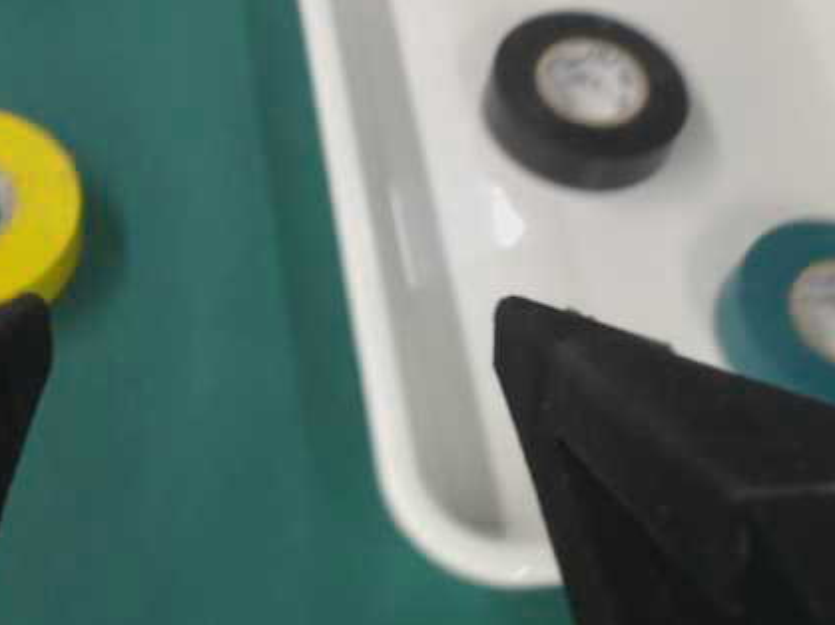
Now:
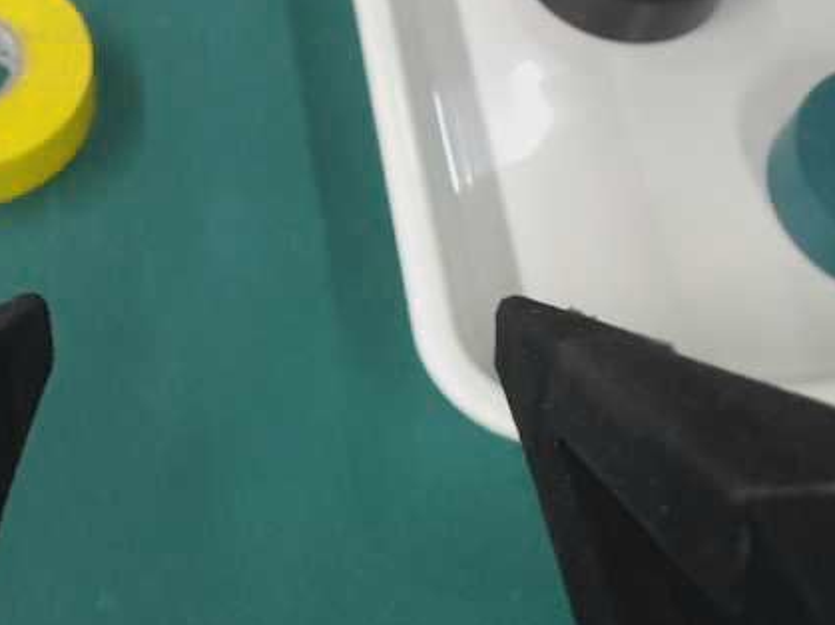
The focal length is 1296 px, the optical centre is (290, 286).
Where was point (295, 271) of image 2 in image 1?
[269, 408]
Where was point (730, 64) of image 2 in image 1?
[679, 213]
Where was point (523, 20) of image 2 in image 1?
[485, 169]
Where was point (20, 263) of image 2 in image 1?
hidden
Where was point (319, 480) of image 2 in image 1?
[290, 612]
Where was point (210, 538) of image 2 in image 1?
out of view
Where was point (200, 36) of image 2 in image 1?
[181, 180]
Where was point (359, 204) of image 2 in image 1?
[330, 343]
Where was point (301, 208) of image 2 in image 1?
[276, 346]
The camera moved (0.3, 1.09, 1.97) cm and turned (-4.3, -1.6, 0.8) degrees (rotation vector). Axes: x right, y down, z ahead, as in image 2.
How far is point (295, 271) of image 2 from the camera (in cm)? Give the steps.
Match in image 1: (269, 408)
Lens distortion: small
Without the rotation = (269, 408) rotated by (4.3, 1.6, -0.8) degrees = (306, 310)
Parallax in y = 310 - 271 = 39 px
Pixels from centre = 310 - 286 = 24 px
Depth = (focal length · move down - pixels from centre · move ahead) / parallax = (1296 · 1.09 - 24 · 1.97) / 39 = (1412.64 - 47.28) / 39 = 1365.36 / 39 = 35.0 cm
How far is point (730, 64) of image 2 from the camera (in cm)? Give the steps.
Match in image 1: (679, 213)
Lens distortion: small
Without the rotation = (679, 213) rotated by (4.3, 1.6, -0.8) degrees = (720, 108)
Parallax in y = 108 - 64 = 44 px
Pixels from centre = 108 - 286 = -178 px
Depth = (focal length · move down - pixels from centre · move ahead) / parallax = (1296 · 1.09 - (-178) · 1.97) / 44 = (1412.64 - (-350.66)) / 44 = 1763.3 / 44 = 40.1 cm
